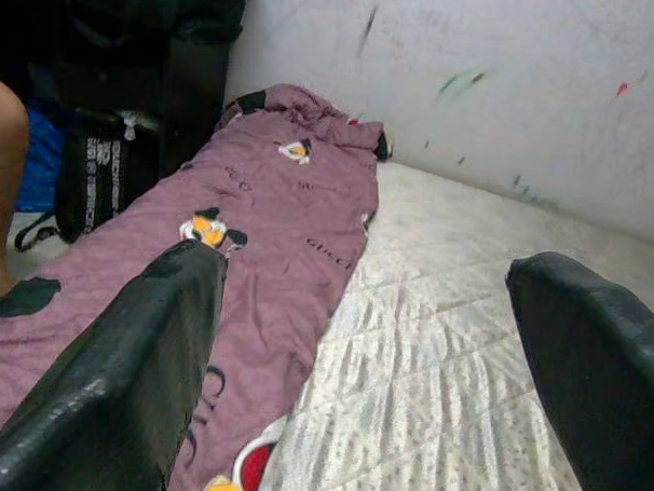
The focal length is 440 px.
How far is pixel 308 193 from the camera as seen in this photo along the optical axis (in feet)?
3.24

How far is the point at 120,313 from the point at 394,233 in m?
0.94

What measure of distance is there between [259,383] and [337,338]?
177 millimetres

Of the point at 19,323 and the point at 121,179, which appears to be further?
the point at 121,179

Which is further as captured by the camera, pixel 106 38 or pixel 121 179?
pixel 121 179

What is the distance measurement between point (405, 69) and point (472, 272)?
2.264 ft

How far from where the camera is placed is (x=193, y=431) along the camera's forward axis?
44.5 cm

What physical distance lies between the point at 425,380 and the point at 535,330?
0.57 meters

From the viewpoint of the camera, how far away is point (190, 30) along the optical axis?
0.99 m

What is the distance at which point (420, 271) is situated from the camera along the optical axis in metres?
0.87

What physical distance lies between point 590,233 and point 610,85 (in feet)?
1.38

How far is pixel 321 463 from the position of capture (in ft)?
1.57

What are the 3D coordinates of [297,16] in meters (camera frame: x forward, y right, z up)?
(1.281, -0.086, 0.665)

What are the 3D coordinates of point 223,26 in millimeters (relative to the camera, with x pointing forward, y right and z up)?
(1070, -250, 531)

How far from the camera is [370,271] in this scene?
0.83 metres

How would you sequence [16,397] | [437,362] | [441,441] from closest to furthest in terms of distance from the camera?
[16,397]
[441,441]
[437,362]

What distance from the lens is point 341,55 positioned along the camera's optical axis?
1308mm

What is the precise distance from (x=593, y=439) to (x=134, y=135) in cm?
127.0

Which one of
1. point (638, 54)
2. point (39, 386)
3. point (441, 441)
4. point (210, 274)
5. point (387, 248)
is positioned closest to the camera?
point (39, 386)

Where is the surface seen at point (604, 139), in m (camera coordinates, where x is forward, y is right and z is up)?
(1.280, 0.814, 0.310)

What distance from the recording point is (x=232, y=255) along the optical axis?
2.407ft

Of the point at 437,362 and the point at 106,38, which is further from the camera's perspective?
the point at 106,38

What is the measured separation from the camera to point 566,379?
0.08 m
